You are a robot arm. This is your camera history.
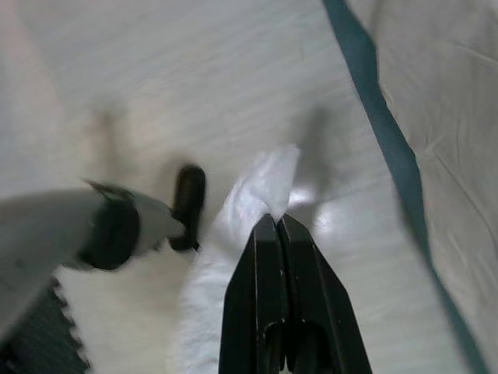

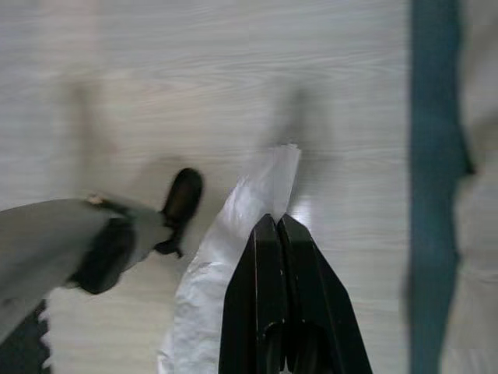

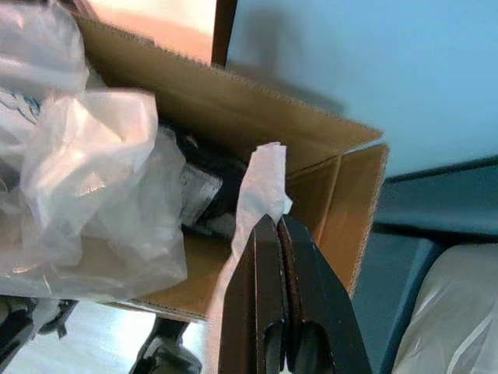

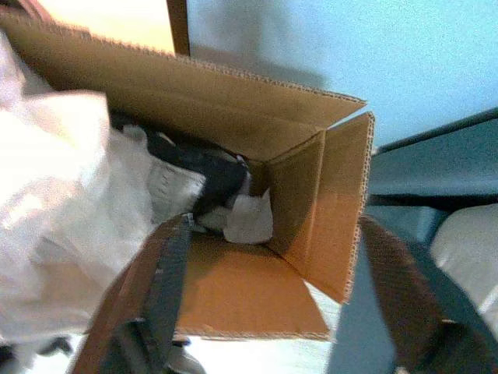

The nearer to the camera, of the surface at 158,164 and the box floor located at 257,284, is the box floor located at 257,284.
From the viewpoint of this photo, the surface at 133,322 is 7 centimeters away.
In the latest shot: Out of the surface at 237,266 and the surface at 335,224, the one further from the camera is the surface at 237,266.
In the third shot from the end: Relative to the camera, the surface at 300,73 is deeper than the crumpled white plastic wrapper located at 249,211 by 48 centimeters.
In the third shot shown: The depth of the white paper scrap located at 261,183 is 11 centimeters.
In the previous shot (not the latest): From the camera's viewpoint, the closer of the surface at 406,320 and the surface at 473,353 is the surface at 473,353.
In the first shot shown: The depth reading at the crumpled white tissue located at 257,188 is 12 centimeters.
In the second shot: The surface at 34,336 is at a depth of 72 centimeters.
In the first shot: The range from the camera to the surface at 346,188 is 61 centimeters.
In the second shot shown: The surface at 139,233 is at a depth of 36 centimeters.
